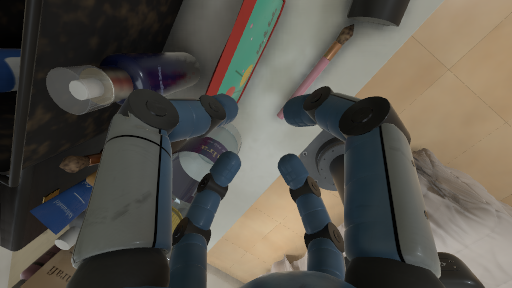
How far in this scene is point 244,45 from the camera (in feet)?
0.79

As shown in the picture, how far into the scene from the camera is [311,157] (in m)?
1.22

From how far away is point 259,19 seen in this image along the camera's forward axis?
0.766 feet

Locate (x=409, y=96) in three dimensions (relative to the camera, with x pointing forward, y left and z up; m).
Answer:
(1.050, -0.806, 0.249)

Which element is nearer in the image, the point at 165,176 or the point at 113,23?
the point at 165,176

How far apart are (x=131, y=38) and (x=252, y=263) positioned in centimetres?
193.4

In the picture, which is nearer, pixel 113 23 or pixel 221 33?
pixel 113 23

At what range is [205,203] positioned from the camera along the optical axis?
129 mm

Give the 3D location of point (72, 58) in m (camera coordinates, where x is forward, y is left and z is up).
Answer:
(0.192, 0.176, 0.082)

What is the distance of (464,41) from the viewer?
924mm

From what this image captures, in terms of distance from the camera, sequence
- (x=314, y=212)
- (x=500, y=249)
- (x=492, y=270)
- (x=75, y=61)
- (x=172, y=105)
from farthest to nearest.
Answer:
(x=492, y=270), (x=500, y=249), (x=75, y=61), (x=314, y=212), (x=172, y=105)

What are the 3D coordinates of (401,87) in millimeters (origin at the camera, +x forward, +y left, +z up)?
(1036, -754, 293)

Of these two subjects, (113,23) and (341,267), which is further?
(113,23)

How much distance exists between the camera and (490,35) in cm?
90.4

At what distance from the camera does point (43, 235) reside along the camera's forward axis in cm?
77.0

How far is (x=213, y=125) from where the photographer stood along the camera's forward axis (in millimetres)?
99

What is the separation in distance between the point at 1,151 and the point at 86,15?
205 mm

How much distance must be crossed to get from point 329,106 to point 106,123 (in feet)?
1.14

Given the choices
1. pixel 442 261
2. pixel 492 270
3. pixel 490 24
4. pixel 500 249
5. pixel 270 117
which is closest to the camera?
pixel 270 117

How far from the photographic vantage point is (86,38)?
0.19 meters

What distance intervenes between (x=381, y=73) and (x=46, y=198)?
1.29m

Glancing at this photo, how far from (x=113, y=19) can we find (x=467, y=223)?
1.21 metres

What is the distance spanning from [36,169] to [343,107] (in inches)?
15.86
